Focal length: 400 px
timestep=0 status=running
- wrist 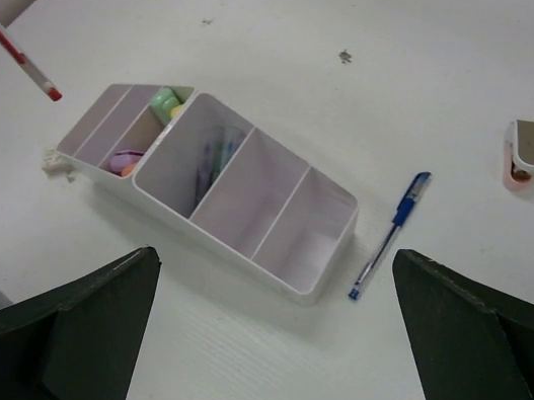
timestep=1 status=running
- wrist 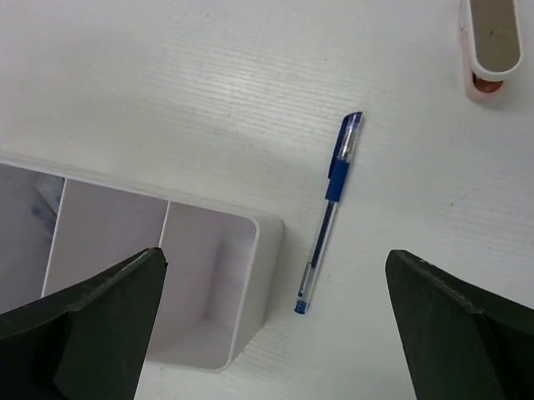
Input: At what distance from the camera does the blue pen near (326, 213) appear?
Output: 28.4 cm
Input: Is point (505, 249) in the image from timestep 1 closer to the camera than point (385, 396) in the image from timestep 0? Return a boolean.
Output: true
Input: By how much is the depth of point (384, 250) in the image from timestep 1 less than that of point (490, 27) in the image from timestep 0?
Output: 18.9 cm
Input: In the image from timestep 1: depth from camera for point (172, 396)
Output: 31.3 cm
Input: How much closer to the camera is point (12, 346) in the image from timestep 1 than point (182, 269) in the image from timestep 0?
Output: 33.2 cm
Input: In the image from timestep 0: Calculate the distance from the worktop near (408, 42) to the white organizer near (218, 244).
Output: 34.9 cm
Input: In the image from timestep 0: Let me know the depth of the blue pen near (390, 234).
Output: 38.0 cm
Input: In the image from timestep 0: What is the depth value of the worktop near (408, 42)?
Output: 47.4 cm
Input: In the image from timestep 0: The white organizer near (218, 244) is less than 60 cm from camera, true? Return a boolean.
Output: true
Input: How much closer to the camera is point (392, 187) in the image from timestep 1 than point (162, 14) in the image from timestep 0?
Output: 28.2 cm
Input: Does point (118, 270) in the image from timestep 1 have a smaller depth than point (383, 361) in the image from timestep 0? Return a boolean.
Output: true
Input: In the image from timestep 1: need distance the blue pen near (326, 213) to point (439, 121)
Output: 9.9 cm
